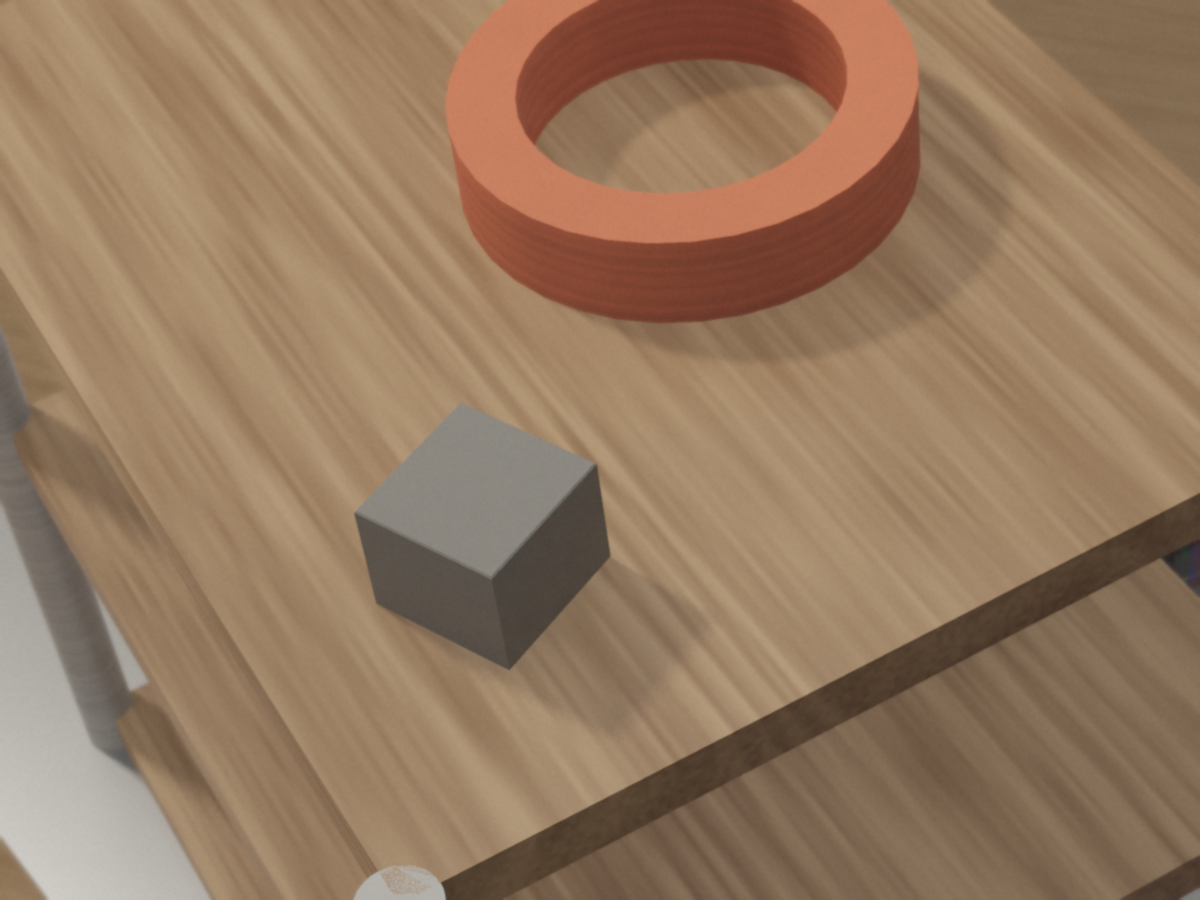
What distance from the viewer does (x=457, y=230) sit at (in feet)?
2.158

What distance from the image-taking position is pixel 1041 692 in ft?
2.346

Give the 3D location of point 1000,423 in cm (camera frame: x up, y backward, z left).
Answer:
(0.6, -59.8, -8.4)

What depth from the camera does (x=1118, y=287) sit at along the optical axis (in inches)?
24.51

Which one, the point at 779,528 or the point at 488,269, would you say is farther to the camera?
the point at 488,269

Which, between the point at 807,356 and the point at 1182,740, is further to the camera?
the point at 1182,740

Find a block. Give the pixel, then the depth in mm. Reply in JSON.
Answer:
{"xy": [484, 534], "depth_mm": 553}

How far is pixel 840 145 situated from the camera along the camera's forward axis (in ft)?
2.060

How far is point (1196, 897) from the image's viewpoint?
842 millimetres

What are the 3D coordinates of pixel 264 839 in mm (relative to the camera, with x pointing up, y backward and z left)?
(-97, -708, 84)

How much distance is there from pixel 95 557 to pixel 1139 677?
0.283m

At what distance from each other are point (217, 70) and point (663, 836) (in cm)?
21.9

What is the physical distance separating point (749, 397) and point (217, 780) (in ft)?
0.642

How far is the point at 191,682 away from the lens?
29.37 inches

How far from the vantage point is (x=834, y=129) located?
0.632 m

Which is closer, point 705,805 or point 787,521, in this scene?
point 787,521

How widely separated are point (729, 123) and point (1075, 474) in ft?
0.453

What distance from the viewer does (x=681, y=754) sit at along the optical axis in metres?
0.547
